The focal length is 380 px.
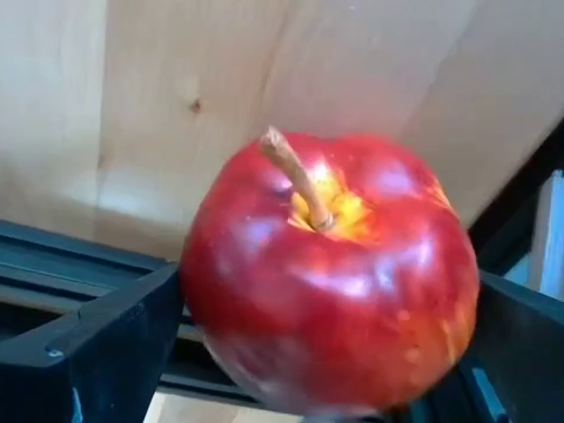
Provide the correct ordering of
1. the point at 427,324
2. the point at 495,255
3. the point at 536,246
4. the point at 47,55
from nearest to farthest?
the point at 427,324, the point at 47,55, the point at 536,246, the point at 495,255

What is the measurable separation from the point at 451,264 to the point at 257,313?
0.042m

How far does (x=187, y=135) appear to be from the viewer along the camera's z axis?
0.140 metres

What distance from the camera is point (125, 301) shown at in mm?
77

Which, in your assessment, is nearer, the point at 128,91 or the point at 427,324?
the point at 427,324

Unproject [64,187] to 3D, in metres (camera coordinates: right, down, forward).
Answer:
(-0.091, -0.010, 0.155)

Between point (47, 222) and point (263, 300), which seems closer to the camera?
point (263, 300)

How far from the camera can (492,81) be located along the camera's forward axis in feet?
0.413

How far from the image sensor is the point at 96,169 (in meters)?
0.150

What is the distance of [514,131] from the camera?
13.7cm

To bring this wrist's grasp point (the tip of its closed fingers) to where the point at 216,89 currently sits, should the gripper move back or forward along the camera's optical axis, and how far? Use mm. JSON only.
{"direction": "forward", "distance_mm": 19}

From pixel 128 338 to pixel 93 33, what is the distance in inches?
3.72

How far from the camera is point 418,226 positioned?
0.266ft

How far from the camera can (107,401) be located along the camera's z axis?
6.8cm

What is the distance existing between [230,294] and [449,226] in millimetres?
50

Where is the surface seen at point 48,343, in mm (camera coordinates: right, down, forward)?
(-38, 22, 60)

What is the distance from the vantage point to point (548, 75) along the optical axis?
125 millimetres

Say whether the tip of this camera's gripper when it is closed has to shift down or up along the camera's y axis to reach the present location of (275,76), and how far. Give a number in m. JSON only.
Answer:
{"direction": "up", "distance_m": 0.065}

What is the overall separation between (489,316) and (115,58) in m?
0.128

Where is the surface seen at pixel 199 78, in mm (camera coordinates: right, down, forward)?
(-28, -44, 126)

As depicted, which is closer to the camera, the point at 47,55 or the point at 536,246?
the point at 47,55

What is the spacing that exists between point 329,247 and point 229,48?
0.250 ft

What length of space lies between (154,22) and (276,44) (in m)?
0.037

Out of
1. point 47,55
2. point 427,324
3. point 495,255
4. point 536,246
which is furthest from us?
point 495,255

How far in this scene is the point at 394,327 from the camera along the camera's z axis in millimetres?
75

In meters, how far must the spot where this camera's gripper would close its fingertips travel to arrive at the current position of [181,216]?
0.076

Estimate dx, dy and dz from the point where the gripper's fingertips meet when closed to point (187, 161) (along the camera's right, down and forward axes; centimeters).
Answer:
(-4.4, -4.0, 3.8)
